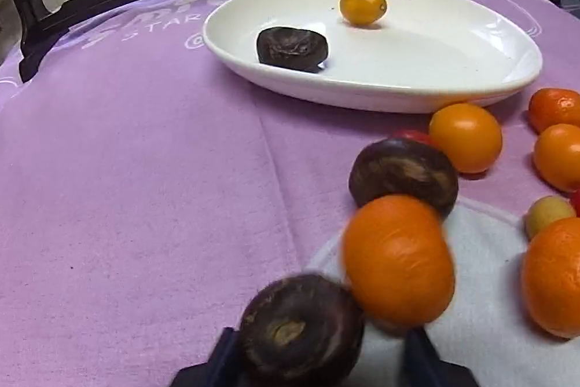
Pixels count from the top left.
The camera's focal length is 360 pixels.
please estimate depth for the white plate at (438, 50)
Close to 24.1 cm.
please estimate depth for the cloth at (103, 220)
Close to 15.4 cm.
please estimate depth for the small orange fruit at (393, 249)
Close to 10.4 cm.
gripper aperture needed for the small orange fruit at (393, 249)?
3.3 cm, roughly.
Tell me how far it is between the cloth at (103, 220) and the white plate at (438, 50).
It comes to 26.2 cm.
